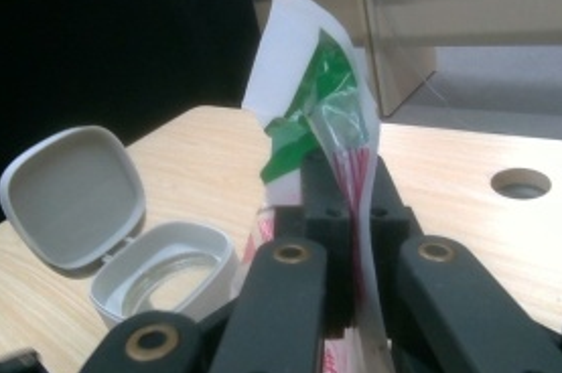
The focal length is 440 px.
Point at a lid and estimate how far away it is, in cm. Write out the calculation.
Location: (69, 191)
Endpoints: (19, 233), (129, 160)
Size in pixels = sqrt((129 - 19)**2 + (233 - 160)**2) = 132 px
True size ~ 7.3 cm
Depth = focal length * true size / size in pixels = 440 * 7.3 / 132 = 24.3 cm
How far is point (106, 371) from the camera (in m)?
0.05
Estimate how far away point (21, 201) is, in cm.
23.1
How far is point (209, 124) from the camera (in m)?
0.69
